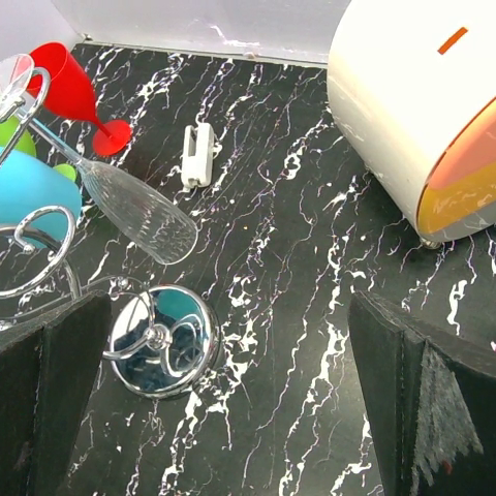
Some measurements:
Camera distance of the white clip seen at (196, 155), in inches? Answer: 23.2 inches
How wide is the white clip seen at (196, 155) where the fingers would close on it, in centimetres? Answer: 4.5 centimetres
